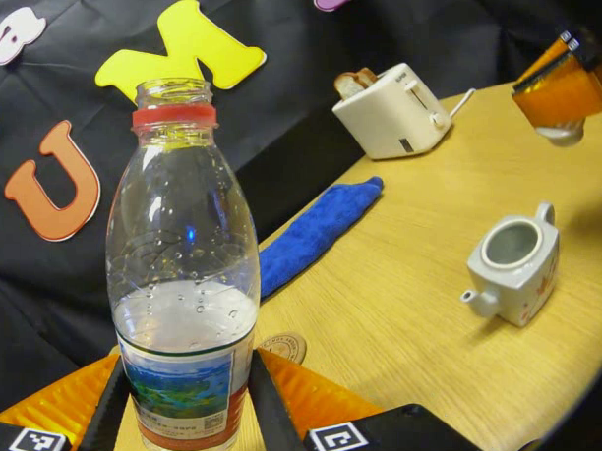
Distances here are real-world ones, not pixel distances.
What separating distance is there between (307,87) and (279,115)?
0.316 feet

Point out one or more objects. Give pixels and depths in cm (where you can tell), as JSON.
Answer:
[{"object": "wooden table", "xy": [420, 358], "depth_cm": 22.1}, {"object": "round coaster", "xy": [282, 346]}, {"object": "white teapot", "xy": [511, 264]}]

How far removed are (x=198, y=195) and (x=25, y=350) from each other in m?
0.800

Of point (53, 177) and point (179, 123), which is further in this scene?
point (53, 177)

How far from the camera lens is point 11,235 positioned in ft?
1.702

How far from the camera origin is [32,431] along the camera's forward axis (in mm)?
44

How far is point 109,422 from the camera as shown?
7.2 cm

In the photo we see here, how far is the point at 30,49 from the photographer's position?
454mm

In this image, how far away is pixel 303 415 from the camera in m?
0.090

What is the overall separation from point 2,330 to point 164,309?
0.785m

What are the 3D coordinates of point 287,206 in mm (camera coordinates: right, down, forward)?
(-27, -44, 654)

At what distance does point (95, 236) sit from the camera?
1.891 ft

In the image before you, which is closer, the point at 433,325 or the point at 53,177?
the point at 433,325

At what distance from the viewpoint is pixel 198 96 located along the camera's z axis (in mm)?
95

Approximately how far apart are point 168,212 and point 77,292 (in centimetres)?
71.4

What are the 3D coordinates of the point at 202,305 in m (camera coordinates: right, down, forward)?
(-0.030, 0.029, 0.092)

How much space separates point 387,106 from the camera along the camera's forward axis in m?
0.457

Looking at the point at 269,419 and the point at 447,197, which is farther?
the point at 447,197
